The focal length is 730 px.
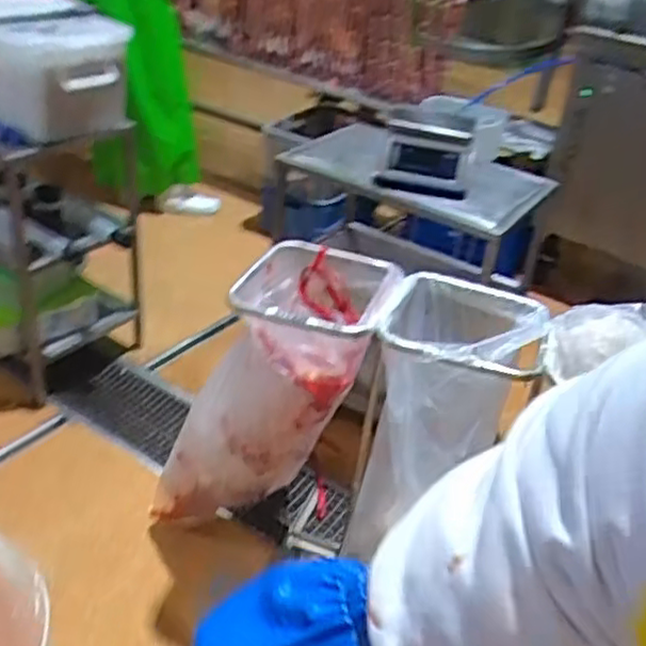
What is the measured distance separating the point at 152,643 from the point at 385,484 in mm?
616

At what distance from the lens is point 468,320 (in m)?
1.76

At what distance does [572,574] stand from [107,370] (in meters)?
2.20

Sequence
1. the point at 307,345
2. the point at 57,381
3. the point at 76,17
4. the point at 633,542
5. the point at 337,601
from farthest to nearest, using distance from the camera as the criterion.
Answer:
the point at 57,381, the point at 76,17, the point at 307,345, the point at 337,601, the point at 633,542

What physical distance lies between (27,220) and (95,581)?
1.01m

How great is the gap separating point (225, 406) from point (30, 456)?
2.476ft

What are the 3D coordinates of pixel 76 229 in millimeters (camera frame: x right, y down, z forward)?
(-731, -276, 2165)

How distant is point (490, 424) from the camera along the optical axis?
150.5 centimetres

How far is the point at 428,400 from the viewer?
140.5 centimetres

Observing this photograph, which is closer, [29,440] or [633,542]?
[633,542]

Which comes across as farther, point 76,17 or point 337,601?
point 76,17

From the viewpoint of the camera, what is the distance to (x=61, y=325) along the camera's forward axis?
215.6 cm

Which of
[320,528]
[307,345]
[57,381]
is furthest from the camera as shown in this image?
[57,381]

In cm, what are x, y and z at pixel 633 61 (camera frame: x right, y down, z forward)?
(98.8, -83.2, 230.9)

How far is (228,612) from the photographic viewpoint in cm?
31.6

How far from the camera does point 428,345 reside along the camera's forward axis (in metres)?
1.31

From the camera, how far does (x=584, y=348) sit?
1.28 m

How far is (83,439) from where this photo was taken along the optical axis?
2061mm

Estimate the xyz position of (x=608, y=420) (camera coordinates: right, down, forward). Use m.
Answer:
(0.094, 0.032, 0.240)

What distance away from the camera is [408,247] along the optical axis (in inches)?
84.30

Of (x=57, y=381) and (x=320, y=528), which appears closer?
(x=320, y=528)

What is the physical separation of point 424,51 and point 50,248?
155.0cm

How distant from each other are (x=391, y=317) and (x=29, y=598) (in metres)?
0.78
